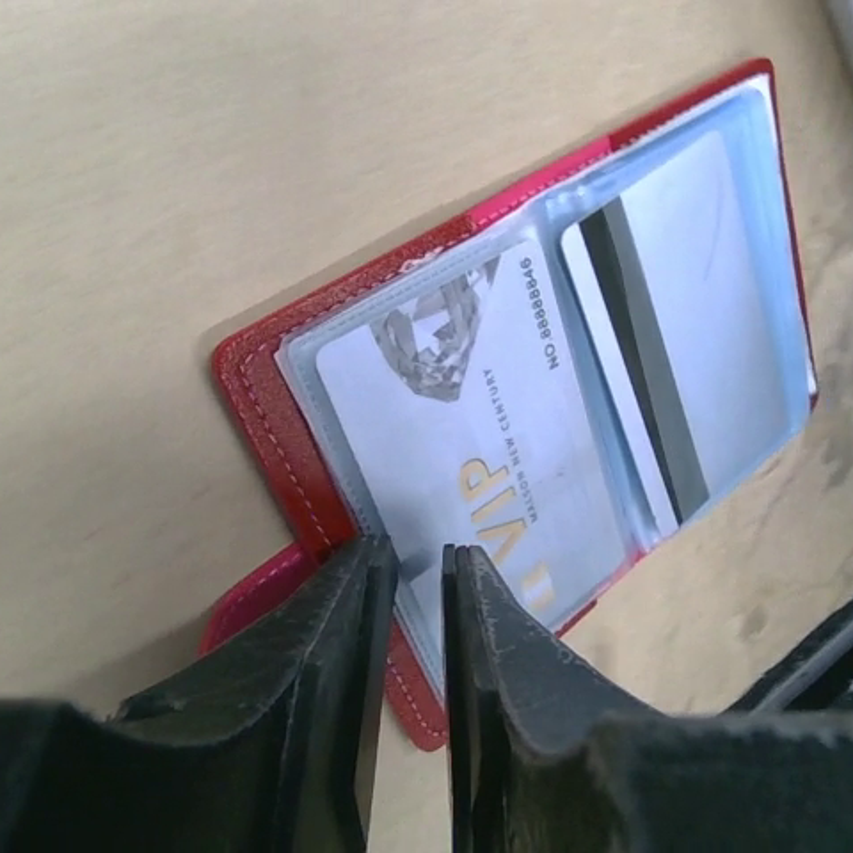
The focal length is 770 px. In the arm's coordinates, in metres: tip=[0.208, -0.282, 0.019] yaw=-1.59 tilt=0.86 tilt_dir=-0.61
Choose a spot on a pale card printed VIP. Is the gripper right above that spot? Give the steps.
Pale card printed VIP: at (473, 429)
Spot straight below the gripper: (395, 548)
Error right in the picture ≈ 0.018 m
Error up in the picture ≈ 0.023 m
Picture right, in the arm's axes = (cos(yaw), sin(yaw)) = (cos(-1.59), sin(-1.59)) = (-0.019, -1.000)
Picture up, in the arm's axes = (-sin(yaw), cos(yaw)) = (1.000, -0.019)
Move = error right * picture right + error up * picture up = 0.018 * (-0.019, -1.000) + 0.023 * (1.000, -0.019) = (0.023, -0.018) m
New position = tip + move = (0.208, -0.282) + (0.023, -0.018) = (0.231, -0.300) m
Distance to move = sqrt(0.023^2 + (-0.018)^2) = 0.029 m
Lined up (within 0.02 m)? 0.029 >= 0.02, so no
